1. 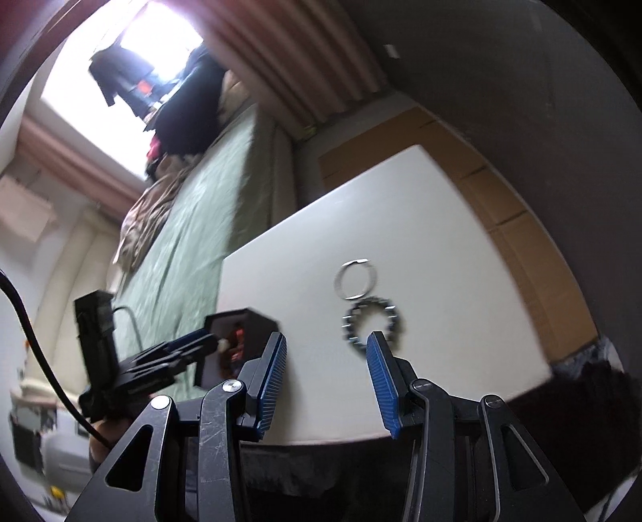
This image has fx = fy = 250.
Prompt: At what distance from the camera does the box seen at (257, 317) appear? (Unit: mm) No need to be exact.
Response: 305 millimetres.

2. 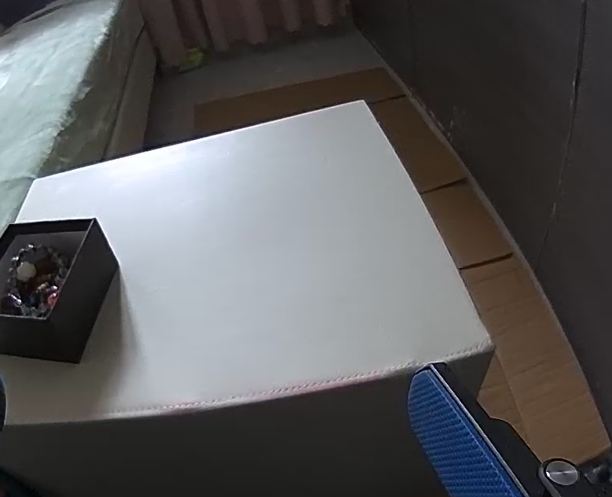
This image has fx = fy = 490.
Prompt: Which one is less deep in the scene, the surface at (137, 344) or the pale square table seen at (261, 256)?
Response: The surface at (137, 344).

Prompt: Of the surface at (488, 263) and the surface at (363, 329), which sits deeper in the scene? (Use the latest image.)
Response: The surface at (488, 263).

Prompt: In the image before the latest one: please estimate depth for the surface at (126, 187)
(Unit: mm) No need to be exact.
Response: 1596 millimetres.

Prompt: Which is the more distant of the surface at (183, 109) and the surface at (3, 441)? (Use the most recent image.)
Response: The surface at (183, 109).

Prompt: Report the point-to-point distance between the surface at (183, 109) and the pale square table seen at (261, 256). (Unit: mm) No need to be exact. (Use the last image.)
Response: 1317 millimetres.

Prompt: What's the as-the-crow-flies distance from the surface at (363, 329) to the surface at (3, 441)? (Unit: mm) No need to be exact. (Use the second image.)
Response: 308 millimetres.

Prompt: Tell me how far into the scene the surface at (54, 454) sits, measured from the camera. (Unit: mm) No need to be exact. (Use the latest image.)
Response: 347 millimetres.

